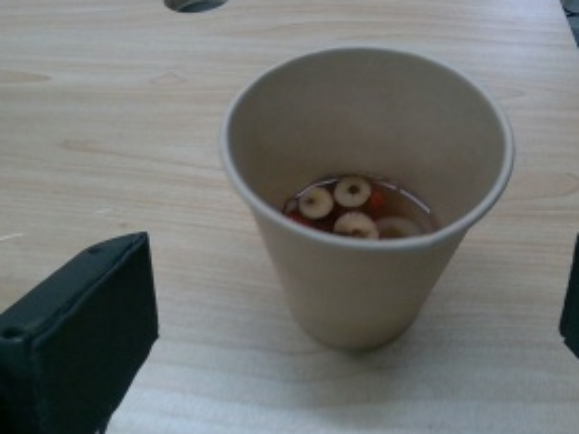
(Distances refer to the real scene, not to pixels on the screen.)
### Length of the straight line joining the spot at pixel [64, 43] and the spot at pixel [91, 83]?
Just about 5.3 centimetres.

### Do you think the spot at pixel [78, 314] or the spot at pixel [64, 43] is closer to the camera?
That would be the spot at pixel [78, 314].

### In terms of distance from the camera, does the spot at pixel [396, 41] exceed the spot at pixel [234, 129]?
yep

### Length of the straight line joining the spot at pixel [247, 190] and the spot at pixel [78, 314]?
Close to 5.0 centimetres.

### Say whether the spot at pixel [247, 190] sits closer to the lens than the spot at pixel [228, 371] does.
yep

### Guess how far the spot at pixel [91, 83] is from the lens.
Estimated at 27.6 centimetres.

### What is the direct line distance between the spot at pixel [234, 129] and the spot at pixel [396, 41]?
19.3 centimetres

